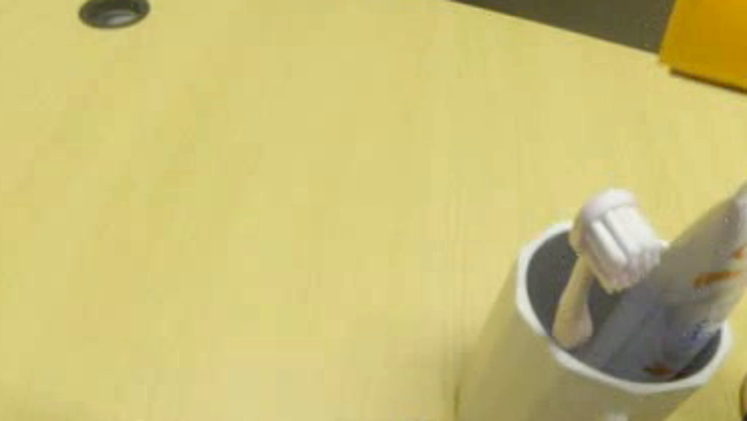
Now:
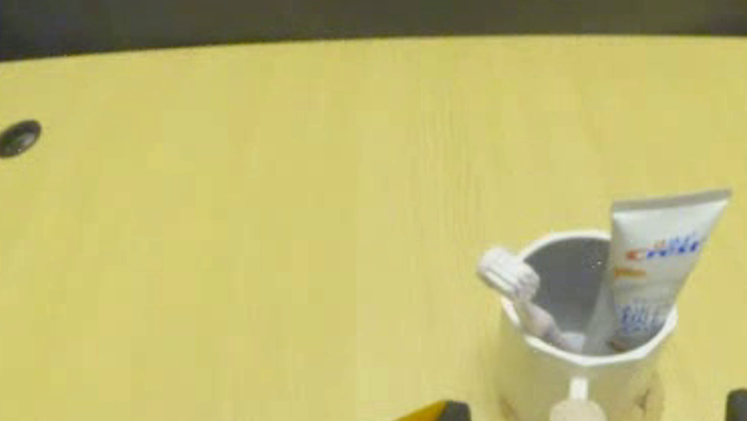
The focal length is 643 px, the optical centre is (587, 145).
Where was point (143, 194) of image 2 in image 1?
[286, 132]
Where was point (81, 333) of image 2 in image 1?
[194, 303]
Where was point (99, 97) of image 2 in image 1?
out of view
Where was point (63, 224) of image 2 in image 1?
[161, 145]
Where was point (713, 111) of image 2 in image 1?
out of view
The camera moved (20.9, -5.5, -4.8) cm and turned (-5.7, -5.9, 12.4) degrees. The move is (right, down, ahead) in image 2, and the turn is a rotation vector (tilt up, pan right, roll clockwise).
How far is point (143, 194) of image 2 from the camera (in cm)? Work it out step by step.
Same point in image 1: (286, 132)
Lens distortion: too large to triangulate
Estimated depth ≈ 43.0 cm
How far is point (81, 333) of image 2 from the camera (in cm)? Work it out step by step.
Same point in image 1: (194, 303)
Lens distortion: too large to triangulate
Estimated depth ≈ 31.8 cm
